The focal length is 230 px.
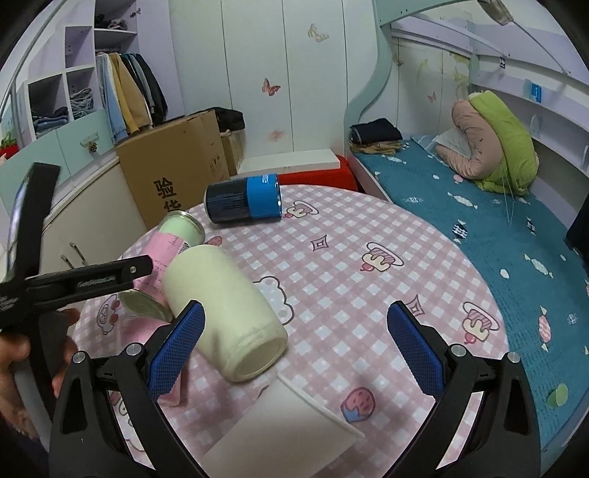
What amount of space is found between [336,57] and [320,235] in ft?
4.802

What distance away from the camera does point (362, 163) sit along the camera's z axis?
4.060 feet

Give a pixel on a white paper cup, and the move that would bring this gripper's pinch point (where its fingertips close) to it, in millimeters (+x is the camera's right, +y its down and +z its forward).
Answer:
[287, 430], offset (-5, 63, -42)

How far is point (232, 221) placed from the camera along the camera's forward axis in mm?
352

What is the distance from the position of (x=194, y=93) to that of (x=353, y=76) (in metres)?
1.086

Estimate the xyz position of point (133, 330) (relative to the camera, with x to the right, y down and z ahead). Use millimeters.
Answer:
(-132, 75, 142)

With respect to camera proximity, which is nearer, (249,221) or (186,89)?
(249,221)

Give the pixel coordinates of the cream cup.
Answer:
(228,313)

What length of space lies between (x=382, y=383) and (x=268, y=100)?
157.6cm

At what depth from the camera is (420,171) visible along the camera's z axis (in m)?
1.081

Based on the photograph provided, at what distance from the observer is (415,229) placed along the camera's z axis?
293mm

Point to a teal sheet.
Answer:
(496, 221)

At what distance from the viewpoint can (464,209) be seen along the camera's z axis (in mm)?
785

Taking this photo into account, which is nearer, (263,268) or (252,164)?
(263,268)

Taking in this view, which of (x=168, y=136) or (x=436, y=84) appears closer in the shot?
(x=168, y=136)

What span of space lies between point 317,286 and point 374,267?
0.229 ft

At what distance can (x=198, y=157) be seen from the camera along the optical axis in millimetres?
836

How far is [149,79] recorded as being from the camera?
0.929m

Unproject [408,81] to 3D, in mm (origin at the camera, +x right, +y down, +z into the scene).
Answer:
(823, -1140, 1190)

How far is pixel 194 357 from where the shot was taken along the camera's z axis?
0.182m

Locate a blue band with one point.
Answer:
[264,197]
